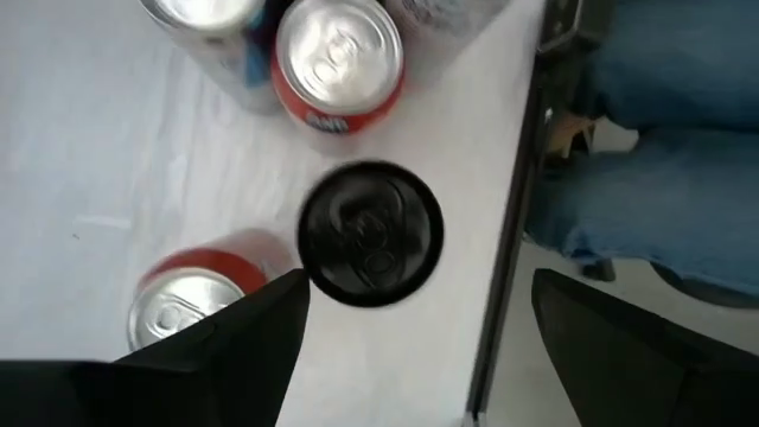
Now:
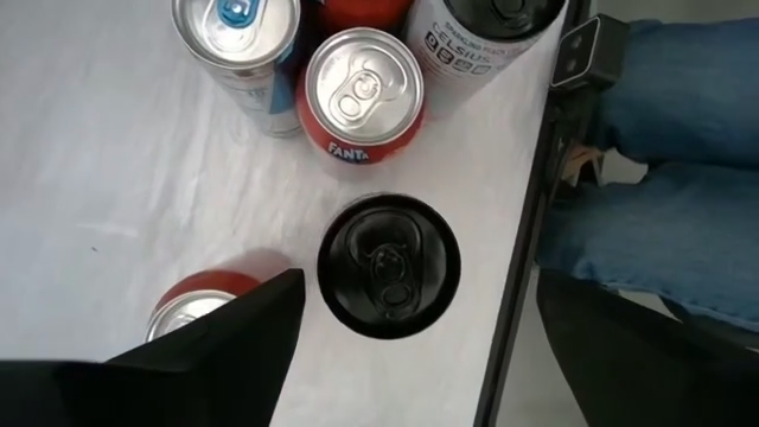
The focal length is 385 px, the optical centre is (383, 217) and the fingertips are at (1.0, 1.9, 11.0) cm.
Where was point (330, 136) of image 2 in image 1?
[307, 106]
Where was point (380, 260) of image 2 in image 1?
[360, 227]
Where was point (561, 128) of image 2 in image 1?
[548, 95]
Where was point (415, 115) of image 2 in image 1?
[396, 81]
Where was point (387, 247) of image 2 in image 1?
[367, 214]
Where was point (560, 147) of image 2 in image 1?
[548, 115]
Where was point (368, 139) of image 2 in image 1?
[347, 107]
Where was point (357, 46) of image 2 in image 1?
[330, 8]
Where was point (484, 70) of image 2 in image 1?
[464, 30]
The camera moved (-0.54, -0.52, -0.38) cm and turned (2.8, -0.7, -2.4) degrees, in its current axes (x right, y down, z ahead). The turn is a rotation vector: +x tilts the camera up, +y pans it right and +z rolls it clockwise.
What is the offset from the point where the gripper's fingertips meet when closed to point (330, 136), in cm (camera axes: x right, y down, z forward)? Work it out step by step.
Match in image 1: (307, 106)
Lens distortion: small
Corrected for the turn = (307, 106) rotated by (-2.8, 0.7, 2.4) degrees = (317, 123)
Parallax in x = 317 - 330 = -13 px
Pixels from centre = 317 - 383 = -66 px
Depth = (focal length * move right - pixels from centre * move ahead) / parallax = (385 * (-0.54) - (-66) * (-0.38)) / (-13) = (-207.9 - 25.08) / (-13) = -232.98 / (-13) = 17.9 cm
Right of the camera = (x - centre x) * depth / focal length = (330 - 383) * 17.9 / 385 = -2.5 cm
Down from the camera = (y - centre y) * depth / focal length = (136 - 217) * 17.9 / 385 = -3.8 cm
Offset = (right, down, depth) - fingertips = (-2.5, -3.8, 17.9) - (1.0, 1.9, 11.0) = (-3.5, -5.7, 6.9) cm
Between the fingers? no
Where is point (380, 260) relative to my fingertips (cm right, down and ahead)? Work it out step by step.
Match in image 1: (360, 227)
Lens distortion: small
Corrected for the turn = (360, 227) rotated by (-2.8, 0.7, 2.4) degrees = (364, 245)
Parallax in x = 364 - 380 = -16 px
Pixels from centre = 364 - 383 = -19 px
Depth = (focal length * move right - pixels from centre * move ahead) / parallax = (385 * (-0.54) - (-19) * (-0.38)) / (-16) = (-207.9 - 7.22) / (-16) = -215.12 / (-16) = 13.4 cm
Right of the camera = (x - centre x) * depth / focal length = (380 - 383) * 13.4 / 385 = -0.1 cm
Down from the camera = (y - centre y) * depth / focal length = (260 - 217) * 13.4 / 385 = 1.5 cm
Offset = (right, down, depth) - fingertips = (-0.1, 1.5, 13.4) - (1.0, 1.9, 11.0) = (-1.1, -0.4, 2.4) cm
Between the fingers? no
